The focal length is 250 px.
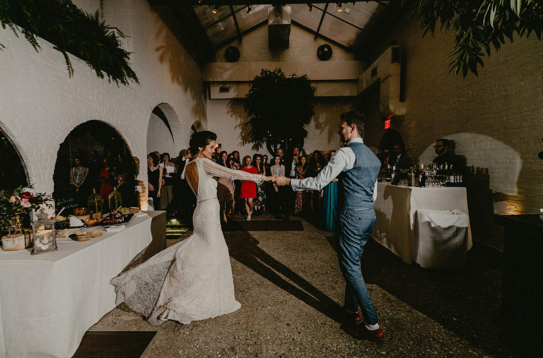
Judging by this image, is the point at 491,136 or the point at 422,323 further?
the point at 491,136

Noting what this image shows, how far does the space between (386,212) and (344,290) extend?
1.73 m

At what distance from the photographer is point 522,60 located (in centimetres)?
329

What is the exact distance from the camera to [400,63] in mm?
6538

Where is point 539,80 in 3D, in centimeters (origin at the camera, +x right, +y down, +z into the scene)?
(333, -122, 309)

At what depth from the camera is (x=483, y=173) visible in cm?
393

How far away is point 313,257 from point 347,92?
694cm

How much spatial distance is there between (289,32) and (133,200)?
7.21 m

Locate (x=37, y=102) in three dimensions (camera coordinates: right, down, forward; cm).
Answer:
(-247, -80, 262)

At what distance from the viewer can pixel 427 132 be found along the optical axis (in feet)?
17.8

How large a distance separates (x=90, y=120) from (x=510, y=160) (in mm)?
6002

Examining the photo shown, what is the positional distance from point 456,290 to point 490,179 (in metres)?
2.15

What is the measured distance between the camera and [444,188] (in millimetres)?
3168

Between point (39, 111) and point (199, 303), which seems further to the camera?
point (39, 111)

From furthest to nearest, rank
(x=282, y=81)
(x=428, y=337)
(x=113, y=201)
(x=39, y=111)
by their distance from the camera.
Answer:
(x=282, y=81), (x=113, y=201), (x=39, y=111), (x=428, y=337)

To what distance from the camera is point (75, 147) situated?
11.2 feet

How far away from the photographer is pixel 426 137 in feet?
17.9

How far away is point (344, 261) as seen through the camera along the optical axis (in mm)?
1991

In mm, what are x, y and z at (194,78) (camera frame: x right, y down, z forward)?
(-2437, -3177, 7871)

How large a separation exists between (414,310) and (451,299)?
19.7 inches

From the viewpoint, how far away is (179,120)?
21.9 feet

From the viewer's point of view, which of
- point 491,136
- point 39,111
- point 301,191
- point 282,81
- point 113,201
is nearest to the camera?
point 39,111

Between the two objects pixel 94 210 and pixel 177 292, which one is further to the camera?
pixel 94 210
